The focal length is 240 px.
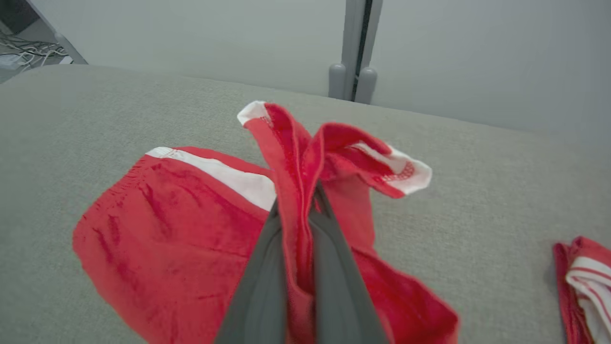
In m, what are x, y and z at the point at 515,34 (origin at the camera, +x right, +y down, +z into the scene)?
(0.364, -0.231, 0.387)

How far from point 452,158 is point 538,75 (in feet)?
1.24

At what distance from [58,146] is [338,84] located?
1.711 feet

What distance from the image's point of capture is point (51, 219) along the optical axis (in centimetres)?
21.1

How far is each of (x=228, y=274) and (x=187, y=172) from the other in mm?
94

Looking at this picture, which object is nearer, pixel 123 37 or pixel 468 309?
pixel 468 309

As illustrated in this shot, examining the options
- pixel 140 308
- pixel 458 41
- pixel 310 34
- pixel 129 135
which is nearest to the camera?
pixel 140 308

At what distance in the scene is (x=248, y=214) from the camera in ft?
0.60

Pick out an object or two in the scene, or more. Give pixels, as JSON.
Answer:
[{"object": "red fabric", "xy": [296, 190]}]

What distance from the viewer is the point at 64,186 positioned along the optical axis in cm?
23.2

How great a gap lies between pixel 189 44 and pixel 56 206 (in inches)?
22.34

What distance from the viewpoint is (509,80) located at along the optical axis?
0.45 meters

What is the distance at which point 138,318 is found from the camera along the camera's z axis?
155mm

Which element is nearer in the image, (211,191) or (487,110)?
(211,191)

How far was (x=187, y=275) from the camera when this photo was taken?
0.538 ft

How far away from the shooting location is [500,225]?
196 mm

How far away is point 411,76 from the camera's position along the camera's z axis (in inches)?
20.27

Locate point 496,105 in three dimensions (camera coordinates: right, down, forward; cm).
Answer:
(41.9, -13.8, 50.0)
